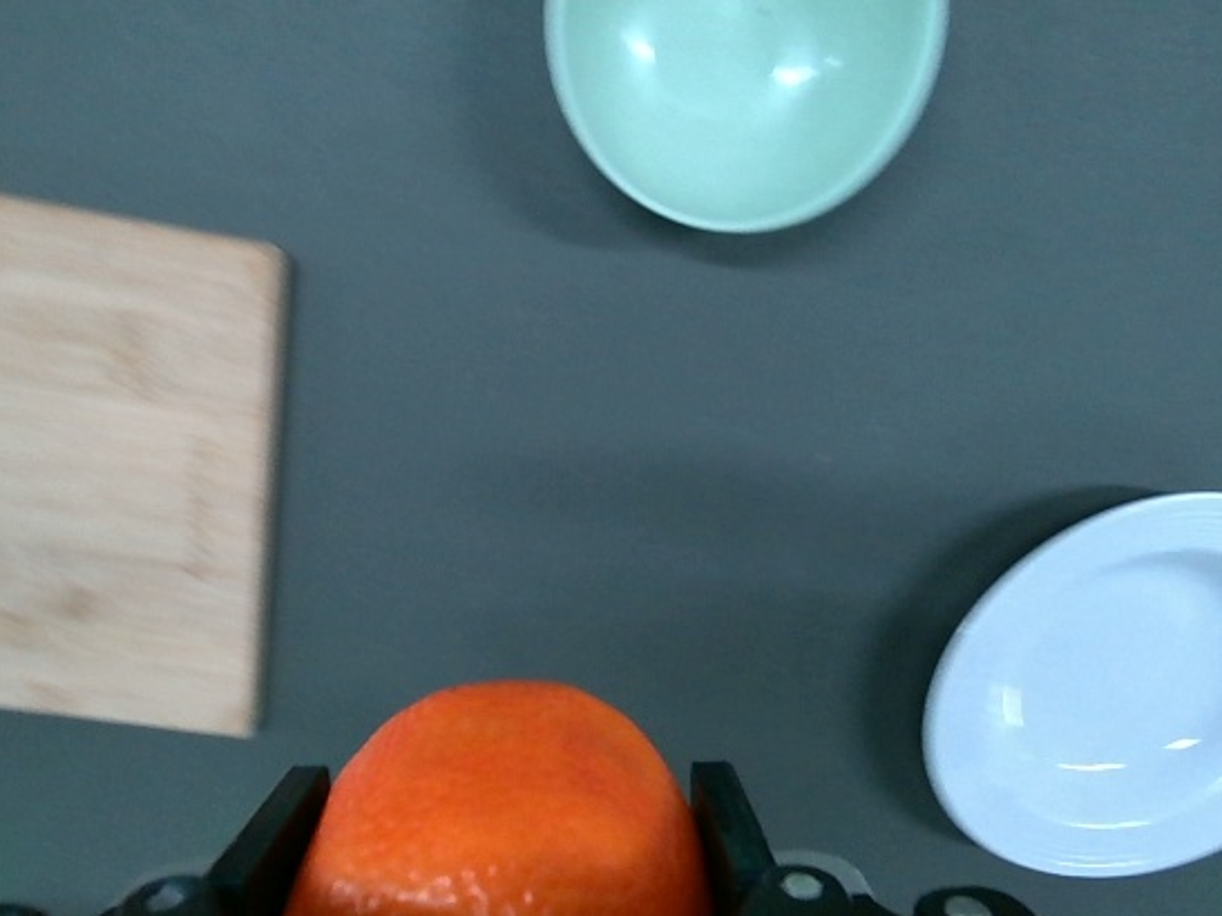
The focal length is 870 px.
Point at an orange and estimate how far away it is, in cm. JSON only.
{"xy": [503, 874], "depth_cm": 10.8}
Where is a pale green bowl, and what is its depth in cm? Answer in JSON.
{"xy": [742, 97], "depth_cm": 33.7}
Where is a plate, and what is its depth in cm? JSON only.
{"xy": [1100, 718], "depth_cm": 44.6}
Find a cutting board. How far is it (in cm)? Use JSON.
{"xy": [61, 371], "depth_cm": 36.3}
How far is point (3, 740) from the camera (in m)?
0.437
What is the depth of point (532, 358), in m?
0.382
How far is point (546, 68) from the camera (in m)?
0.343
